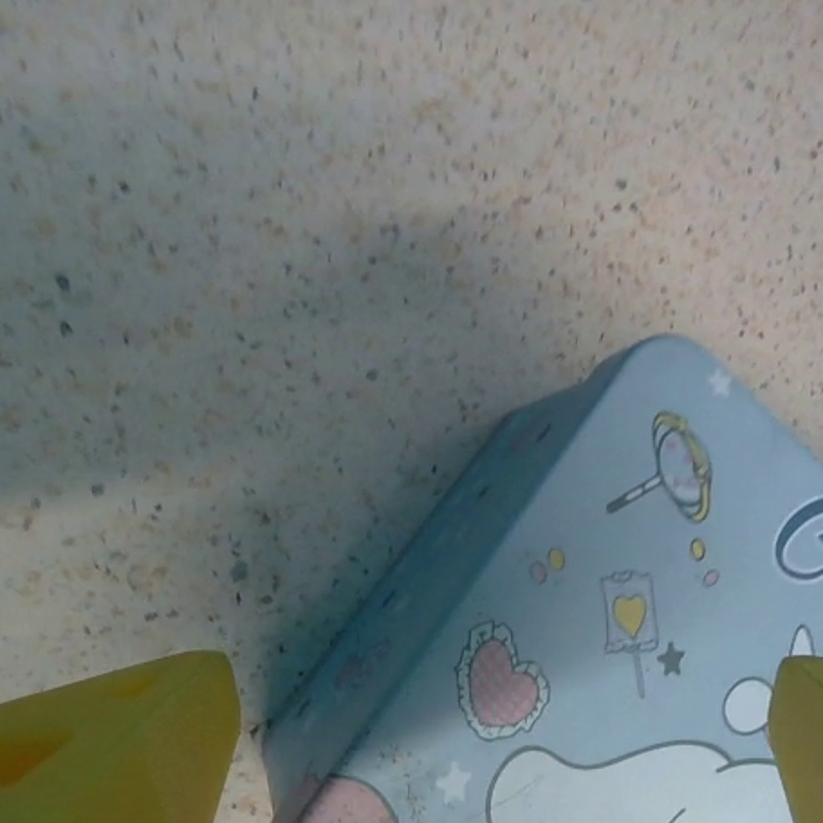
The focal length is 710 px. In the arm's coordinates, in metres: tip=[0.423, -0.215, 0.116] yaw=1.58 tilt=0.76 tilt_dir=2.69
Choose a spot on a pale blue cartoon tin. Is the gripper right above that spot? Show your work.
Pale blue cartoon tin: at (542, 695)
Spot straight below the gripper: (439, 664)
Gap right in the picture ≈ 0.018 m
Gap up in the picture ≈ -0.006 m
Picture right, in the arm's axes = (cos(yaw), sin(yaw)) = (cos(1.58), sin(1.58)) = (-0.009, 1.000)
Picture up, in the arm's axes = (-sin(yaw), cos(yaw)) = (-1.000, -0.009)
Move = gap right × picture right + gap up × picture up = 0.018 × (-0.009, 1.000) + (-0.006) × (-1.000, -0.009) = (0.006, 0.018) m
Target = tip + move = (0.423, -0.215) + (0.006, 0.018) = (0.429, -0.197) m
Length of the move = √(0.006² + 0.018²) = 0.019 m
Lined up (within 0.02 m)? 0.019 < 0.02, so yes
